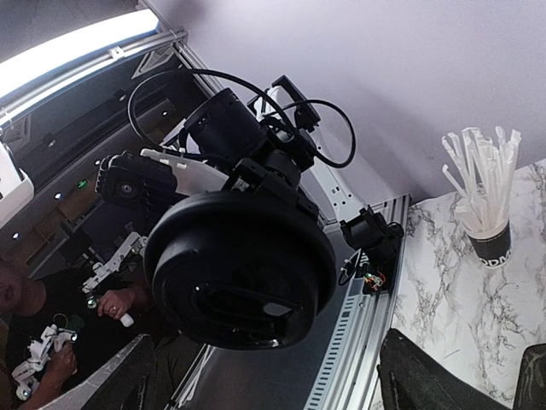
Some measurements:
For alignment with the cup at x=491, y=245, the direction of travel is right.
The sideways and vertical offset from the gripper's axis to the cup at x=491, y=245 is 35.2 centimeters right and 13.1 centimeters down.
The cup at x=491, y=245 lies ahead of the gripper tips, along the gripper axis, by 23.4 centimeters.
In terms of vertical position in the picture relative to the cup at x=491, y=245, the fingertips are further down.
